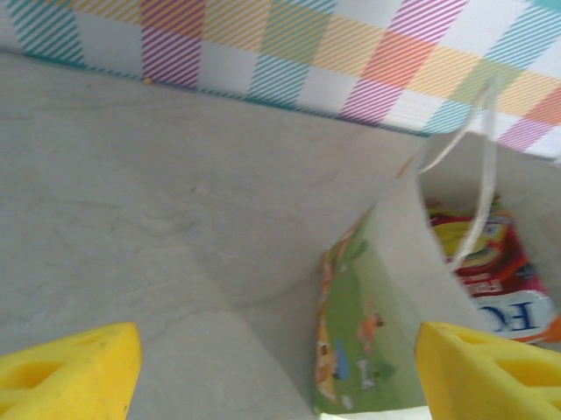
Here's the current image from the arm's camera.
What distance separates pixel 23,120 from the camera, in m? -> The camera is 0.454 meters from pixel 23,120.
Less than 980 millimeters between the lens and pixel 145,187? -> Yep.
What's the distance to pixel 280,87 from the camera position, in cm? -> That's 59.0 centimeters.
